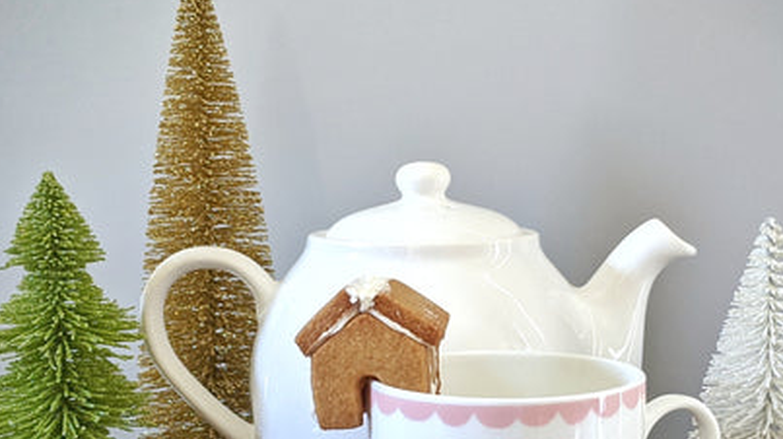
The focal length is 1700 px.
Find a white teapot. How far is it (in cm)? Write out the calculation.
Pixel: (434, 265)
Edges: (185, 397), (667, 230)
Apparent size = √((667 − 185)² + (397 − 230)²) = 510 px
True size ≈ 22.1 cm
Distance = focal length × true size ÷ apparent size = 1700 × 22.1 ÷ 510 = 73.7 cm
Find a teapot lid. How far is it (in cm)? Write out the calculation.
Pixel: (424, 216)
Edges: (329, 228), (521, 228)
Apparent size = 521 − 329 = 192 px
True size ≈ 8.5 cm
Distance = focal length × true size ÷ apparent size = 1700 × 8.5 ÷ 192 = 75.3 cm
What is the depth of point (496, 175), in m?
0.902
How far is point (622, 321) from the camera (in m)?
0.757
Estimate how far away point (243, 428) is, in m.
0.776
